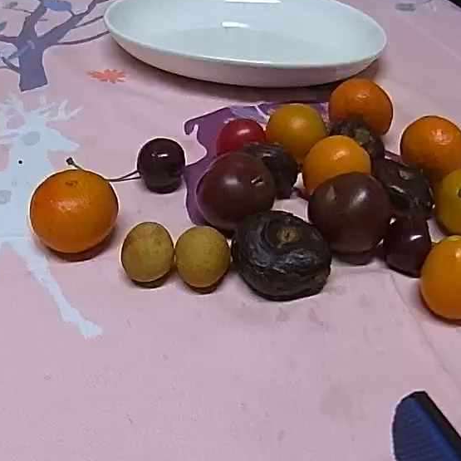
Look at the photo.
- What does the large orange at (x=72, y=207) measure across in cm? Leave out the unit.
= 4.3
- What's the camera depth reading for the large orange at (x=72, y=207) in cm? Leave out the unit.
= 23.4
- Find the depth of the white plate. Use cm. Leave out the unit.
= 47.2
